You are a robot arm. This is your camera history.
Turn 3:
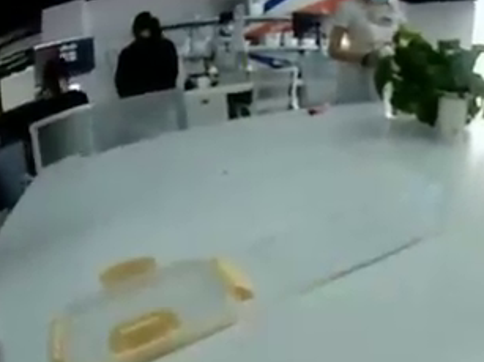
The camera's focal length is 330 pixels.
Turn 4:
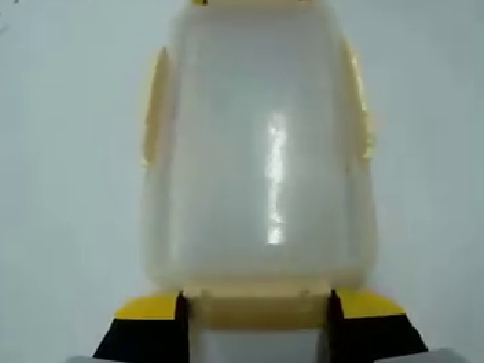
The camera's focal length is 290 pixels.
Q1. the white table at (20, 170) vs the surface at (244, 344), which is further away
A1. The white table at (20, 170)

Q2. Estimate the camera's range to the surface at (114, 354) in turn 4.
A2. About 6.7 centimeters

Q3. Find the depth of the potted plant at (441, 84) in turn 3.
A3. About 68.7 centimeters

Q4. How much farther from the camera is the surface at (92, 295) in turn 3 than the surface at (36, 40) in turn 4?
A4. 12.5 centimeters

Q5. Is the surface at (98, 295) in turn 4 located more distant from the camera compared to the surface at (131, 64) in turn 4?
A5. No

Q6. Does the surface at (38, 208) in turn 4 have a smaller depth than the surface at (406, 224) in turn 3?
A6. Yes

